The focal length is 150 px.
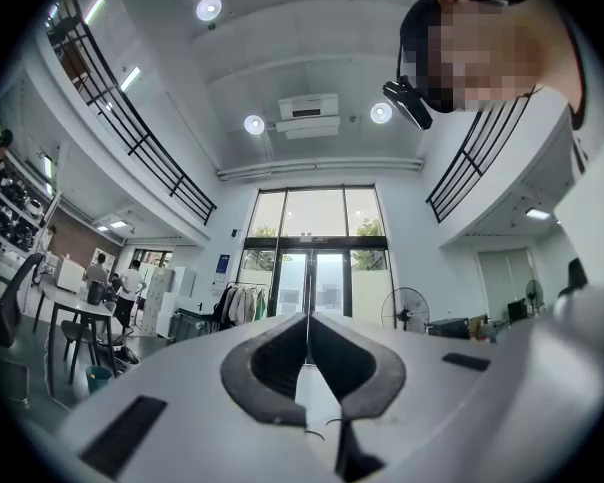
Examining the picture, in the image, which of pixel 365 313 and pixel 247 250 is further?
pixel 247 250

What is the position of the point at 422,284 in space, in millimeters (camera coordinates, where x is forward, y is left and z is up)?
(2643, -2563, -943)

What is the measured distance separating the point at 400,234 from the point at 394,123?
11.221ft

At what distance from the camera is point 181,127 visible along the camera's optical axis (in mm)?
2755

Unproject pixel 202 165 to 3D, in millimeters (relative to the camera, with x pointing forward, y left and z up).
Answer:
(3752, 2998, 2255)

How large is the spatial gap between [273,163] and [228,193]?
1.808m

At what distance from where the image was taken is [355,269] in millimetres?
3267

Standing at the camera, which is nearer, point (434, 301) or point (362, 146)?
point (434, 301)

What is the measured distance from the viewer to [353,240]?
11.389ft

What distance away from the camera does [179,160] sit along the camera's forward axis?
2.937 meters

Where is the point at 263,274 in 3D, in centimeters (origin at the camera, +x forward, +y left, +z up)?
(357.9, 93.7, -80.8)

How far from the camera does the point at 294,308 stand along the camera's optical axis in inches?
123.70

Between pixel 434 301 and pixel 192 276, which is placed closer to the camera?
pixel 434 301

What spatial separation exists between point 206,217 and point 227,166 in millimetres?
2040

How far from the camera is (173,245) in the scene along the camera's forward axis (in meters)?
4.094

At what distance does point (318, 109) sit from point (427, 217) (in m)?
3.744

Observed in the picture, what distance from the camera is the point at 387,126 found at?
3478 mm

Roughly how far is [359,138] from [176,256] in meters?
6.816

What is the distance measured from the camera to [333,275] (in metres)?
3.302

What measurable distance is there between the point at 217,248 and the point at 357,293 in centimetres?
363.5

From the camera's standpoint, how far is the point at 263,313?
2.709 metres
